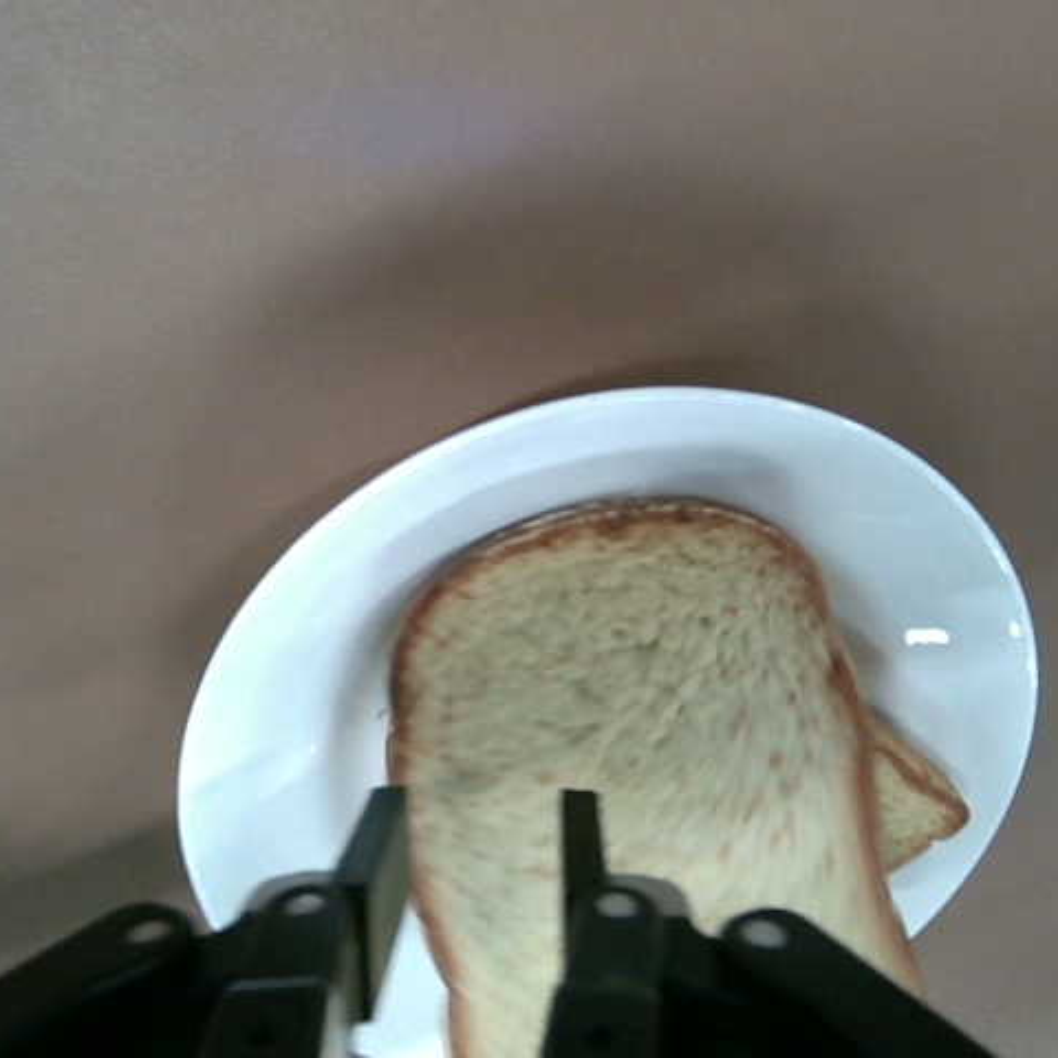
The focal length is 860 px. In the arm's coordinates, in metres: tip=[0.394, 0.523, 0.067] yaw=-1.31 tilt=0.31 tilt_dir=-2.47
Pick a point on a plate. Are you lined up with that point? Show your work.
Plate: at (287, 726)
Going straight down, the gripper lands at: (476, 726)
Offset right in the picture ≈ -0.045 m
Offset up in the picture ≈ -0.005 m
Picture right, in the arm's axes = (cos(yaw), sin(yaw)) = (cos(-1.31), sin(-1.31)) = (0.258, -0.966)
Picture up, in the arm's axes = (-sin(yaw), cos(yaw)) = (0.966, 0.258)
Move = offset right × picture right + offset up × picture up = -0.045 × (0.258, -0.966) + (-0.005) × (0.966, 0.258) = (-0.016, 0.042) m
New position = tip + move = (0.394, 0.523) + (-0.016, 0.042) = (0.378, 0.565) m
Distance to move = √((-0.016)² + 0.042²) = 0.045 m
Lined up (within 0.02 m)? 0.045 ≥ 0.02, so no
